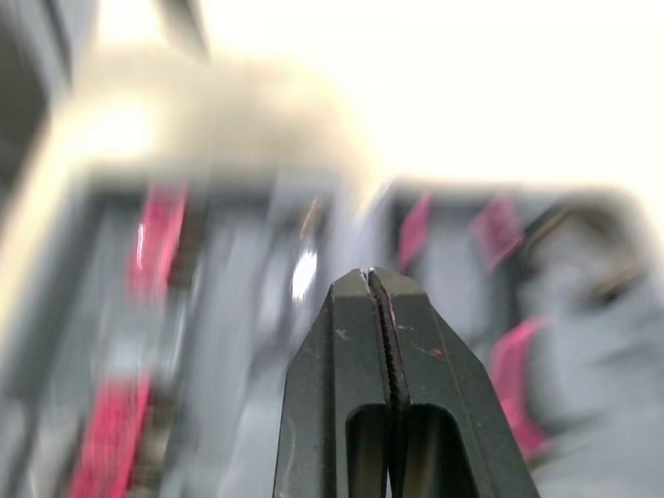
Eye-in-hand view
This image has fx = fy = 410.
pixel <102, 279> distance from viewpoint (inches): 5.8
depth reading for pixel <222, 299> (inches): 6.0
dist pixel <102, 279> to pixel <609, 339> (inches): 7.3
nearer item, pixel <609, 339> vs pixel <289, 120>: pixel <609, 339>
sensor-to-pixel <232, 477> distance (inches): 4.6
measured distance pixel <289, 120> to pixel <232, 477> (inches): 6.3
